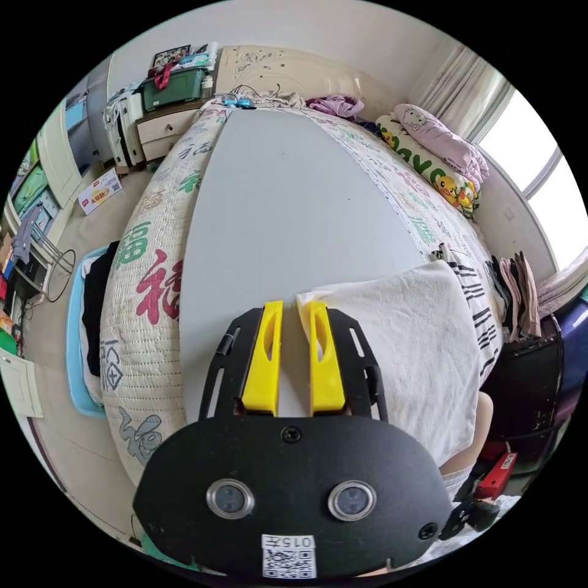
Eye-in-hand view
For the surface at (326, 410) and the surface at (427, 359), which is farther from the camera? The surface at (427, 359).
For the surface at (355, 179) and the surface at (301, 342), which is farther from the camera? The surface at (355, 179).
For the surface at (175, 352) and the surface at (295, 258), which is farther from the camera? The surface at (295, 258).
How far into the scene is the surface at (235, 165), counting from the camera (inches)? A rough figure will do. 12 inches.
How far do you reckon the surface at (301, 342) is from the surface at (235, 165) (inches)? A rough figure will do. 16 inches.
